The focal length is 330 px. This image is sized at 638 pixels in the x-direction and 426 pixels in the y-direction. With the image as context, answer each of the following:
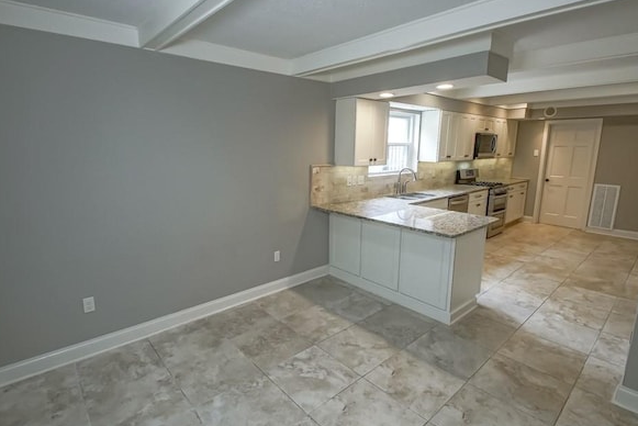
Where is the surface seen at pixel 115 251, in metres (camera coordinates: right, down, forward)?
(-1.66, 0.32, 2.69)

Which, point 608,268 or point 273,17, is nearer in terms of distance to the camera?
point 273,17

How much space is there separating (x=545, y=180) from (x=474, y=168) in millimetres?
1813

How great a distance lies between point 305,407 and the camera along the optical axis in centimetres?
220

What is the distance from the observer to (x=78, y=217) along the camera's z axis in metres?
2.47

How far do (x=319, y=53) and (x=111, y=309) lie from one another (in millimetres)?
2921

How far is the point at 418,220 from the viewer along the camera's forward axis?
345 centimetres

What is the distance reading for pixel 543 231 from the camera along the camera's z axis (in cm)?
670

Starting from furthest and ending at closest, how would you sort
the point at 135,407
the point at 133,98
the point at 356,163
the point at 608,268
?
the point at 608,268 → the point at 356,163 → the point at 133,98 → the point at 135,407

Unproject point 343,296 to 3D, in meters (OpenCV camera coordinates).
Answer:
(0.27, 0.95, 3.78)

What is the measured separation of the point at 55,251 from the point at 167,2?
6.32ft

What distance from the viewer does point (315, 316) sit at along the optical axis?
3.34 meters

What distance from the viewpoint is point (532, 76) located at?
4268 mm

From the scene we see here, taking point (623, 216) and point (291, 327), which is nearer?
point (291, 327)

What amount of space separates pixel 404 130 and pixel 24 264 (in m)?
4.82

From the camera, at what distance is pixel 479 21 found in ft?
6.79

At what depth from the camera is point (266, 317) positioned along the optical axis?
3.29 metres

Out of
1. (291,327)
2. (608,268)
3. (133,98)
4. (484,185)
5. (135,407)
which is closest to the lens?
(135,407)

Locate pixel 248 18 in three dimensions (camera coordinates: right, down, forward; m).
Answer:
(-0.50, -1.38, 2.31)

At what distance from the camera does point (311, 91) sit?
12.4ft

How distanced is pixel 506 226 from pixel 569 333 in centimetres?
410

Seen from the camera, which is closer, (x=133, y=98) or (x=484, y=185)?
(x=133, y=98)

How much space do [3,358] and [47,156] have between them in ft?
4.79
